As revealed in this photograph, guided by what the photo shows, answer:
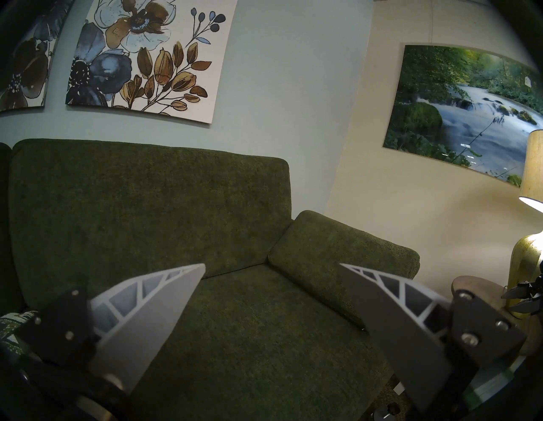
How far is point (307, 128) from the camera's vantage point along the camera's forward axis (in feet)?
4.566

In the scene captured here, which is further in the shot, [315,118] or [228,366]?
[315,118]

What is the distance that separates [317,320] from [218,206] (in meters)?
0.476

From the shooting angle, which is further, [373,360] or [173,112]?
[173,112]

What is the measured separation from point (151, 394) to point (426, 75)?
2024 mm

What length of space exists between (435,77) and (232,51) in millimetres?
1328

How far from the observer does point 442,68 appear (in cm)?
107.8

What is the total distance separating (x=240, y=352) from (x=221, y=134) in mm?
950

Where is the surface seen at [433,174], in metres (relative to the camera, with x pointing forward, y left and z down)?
(1.257, -1.089, -0.247)

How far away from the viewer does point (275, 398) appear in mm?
361

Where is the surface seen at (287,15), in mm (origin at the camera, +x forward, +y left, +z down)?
(971, -93, -1095)

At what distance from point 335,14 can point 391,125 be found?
0.876 m

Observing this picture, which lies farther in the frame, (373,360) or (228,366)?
(373,360)

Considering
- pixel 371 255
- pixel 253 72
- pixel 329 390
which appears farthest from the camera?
pixel 253 72

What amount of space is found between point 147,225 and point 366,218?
157.7cm

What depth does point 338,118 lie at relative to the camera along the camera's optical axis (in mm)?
1555

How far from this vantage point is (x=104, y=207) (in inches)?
19.07

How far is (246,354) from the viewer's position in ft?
1.464

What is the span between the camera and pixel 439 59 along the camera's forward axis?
42.39 inches

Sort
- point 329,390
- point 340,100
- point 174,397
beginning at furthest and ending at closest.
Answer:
point 340,100
point 329,390
point 174,397

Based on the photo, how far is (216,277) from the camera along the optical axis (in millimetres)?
706

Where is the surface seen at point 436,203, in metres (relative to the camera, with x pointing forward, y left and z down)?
(1.258, -1.108, -0.054)

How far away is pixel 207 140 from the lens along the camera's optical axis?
1.001 metres
